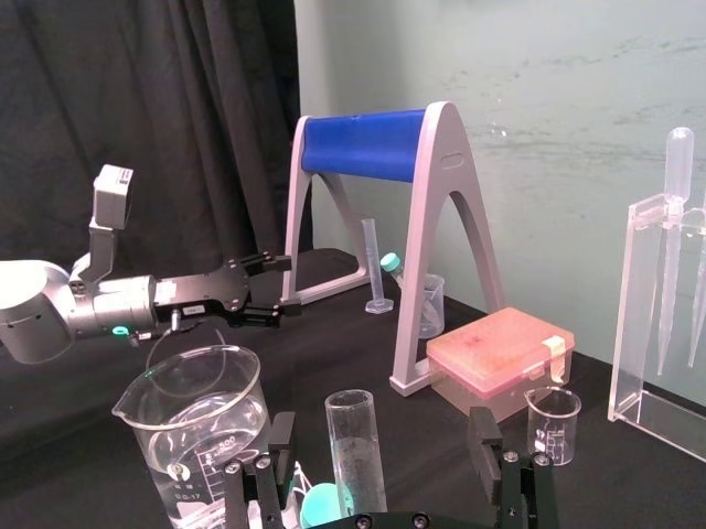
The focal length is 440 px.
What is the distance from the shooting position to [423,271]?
414mm

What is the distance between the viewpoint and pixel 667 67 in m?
0.548

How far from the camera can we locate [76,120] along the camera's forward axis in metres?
1.088

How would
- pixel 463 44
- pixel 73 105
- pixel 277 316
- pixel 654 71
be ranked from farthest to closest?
pixel 73 105
pixel 463 44
pixel 654 71
pixel 277 316

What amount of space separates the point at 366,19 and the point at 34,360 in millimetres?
986

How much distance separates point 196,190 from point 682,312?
1.079 m

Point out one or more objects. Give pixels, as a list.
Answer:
- test tube (353, 442)

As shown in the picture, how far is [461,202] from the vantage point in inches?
16.87

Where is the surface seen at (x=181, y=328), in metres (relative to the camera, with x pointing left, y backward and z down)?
(0.183, -0.451, 0.060)

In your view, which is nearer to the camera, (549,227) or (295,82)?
(549,227)

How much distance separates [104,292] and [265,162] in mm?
600

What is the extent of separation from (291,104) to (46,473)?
1.029m

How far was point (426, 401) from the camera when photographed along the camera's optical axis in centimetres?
43.1

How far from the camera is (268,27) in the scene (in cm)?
110.6

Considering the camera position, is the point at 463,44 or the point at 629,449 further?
the point at 463,44

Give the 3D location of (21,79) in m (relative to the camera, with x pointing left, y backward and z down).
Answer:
(0.801, -1.027, -0.458)

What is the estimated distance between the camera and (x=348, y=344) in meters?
0.553

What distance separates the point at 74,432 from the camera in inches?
17.96
